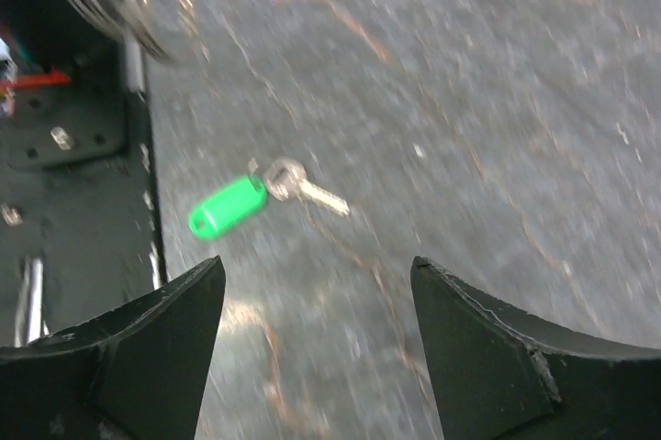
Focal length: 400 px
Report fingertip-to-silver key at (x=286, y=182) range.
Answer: The gap is 0.099 metres.
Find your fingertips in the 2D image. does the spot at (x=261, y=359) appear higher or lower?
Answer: The spot at (x=261, y=359) is lower in the 2D image.
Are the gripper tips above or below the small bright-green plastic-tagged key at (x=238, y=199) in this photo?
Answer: The gripper tips appear below the small bright-green plastic-tagged key at (x=238, y=199) in the photo.
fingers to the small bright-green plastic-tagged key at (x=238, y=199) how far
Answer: The fingertips are 0.096 metres from the small bright-green plastic-tagged key at (x=238, y=199).
